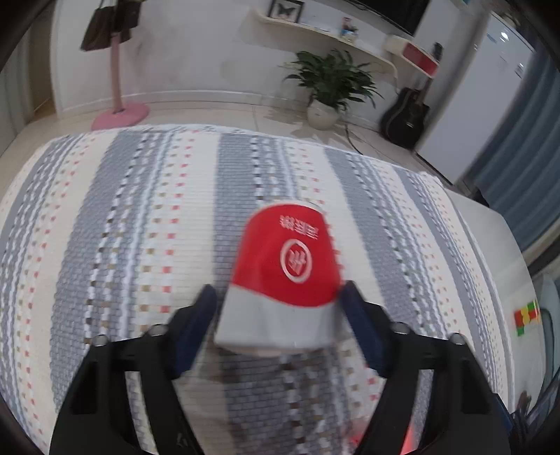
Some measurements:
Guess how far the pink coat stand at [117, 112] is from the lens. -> 32.0 in
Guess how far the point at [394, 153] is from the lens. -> 53.8 in
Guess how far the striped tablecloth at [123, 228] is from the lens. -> 5.0 in
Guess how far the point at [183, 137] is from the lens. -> 7.7 in
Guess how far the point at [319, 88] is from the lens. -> 35.0 in
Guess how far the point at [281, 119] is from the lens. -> 45.8 in
